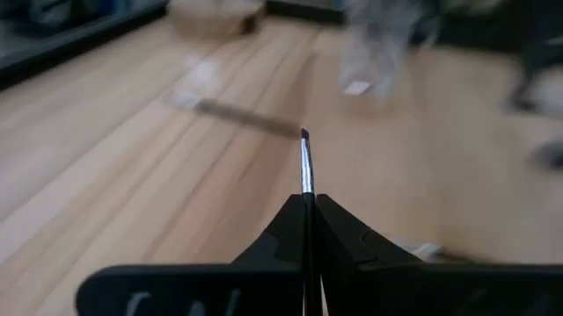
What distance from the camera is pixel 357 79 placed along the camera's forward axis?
0.335 metres

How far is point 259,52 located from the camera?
14.98 inches

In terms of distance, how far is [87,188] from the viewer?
18.7 centimetres

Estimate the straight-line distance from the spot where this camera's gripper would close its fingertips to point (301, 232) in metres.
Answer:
0.035

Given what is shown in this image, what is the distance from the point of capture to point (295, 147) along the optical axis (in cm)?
23.7

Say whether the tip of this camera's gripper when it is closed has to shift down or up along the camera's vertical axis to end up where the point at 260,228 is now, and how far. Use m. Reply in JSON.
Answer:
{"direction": "down", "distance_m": 0.023}

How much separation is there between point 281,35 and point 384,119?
0.239 meters

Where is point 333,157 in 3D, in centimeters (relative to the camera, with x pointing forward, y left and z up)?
(23.1, -4.0, 0.2)

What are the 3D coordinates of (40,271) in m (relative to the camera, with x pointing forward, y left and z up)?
(0.144, 0.124, -0.057)

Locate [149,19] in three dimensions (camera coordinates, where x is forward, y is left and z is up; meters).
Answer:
(0.429, 0.205, 0.214)

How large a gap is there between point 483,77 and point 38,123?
19.64 inches

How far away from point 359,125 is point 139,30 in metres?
0.345

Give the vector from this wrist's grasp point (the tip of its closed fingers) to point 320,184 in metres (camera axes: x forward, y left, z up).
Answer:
(0.098, -0.017, 0.001)

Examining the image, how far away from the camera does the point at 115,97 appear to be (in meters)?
0.270

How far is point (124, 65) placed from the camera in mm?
320

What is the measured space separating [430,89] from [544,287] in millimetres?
353

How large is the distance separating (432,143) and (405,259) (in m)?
0.228

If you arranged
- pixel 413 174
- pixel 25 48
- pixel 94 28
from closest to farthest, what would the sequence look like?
pixel 413 174 < pixel 25 48 < pixel 94 28

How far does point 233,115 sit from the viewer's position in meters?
0.265

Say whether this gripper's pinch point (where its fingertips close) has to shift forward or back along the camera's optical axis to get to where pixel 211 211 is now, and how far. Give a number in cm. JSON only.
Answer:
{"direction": "forward", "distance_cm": 7.2}

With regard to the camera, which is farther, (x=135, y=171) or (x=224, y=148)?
(x=224, y=148)

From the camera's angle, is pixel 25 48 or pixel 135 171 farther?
pixel 25 48

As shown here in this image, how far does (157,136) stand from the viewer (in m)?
0.232

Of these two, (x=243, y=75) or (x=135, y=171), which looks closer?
(x=135, y=171)

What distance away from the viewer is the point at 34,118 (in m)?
0.236

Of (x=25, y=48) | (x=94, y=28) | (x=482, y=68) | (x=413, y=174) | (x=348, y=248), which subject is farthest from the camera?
(x=482, y=68)

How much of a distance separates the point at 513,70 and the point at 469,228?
0.347m
